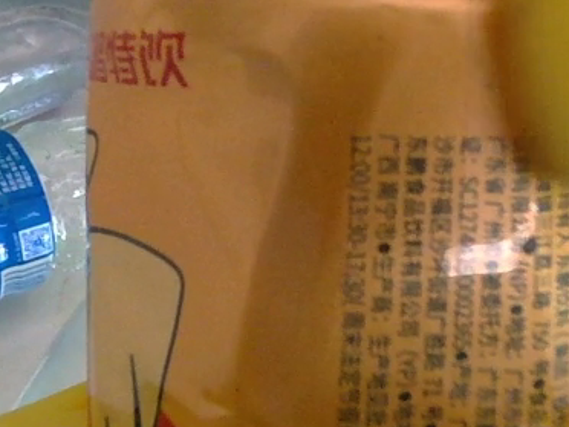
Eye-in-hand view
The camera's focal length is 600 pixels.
Q: Give me the depth of the spot at (221, 219). A rough figure will do. Reply in plain English.
A: Around 0.05 metres.
Q: how far the spot at (222, 211) from the orange-labelled bottle near (334, 273)
A rough figure will do. Reply in plain English.
A: Looks like 0.01 metres.
Q: Say the depth of the spot at (74, 123). A rough figure will do. Reply in plain English.
A: I'd estimate 0.24 metres.
Q: Find out if the spot at (309, 141) is farther than 0.1 metres from the camera
Answer yes or no.
A: No.
Q: Give an estimate of the distance between the spot at (321, 309) and the spot at (221, 219). A rough figure will do. Reply in plain English.
A: Around 0.01 metres.
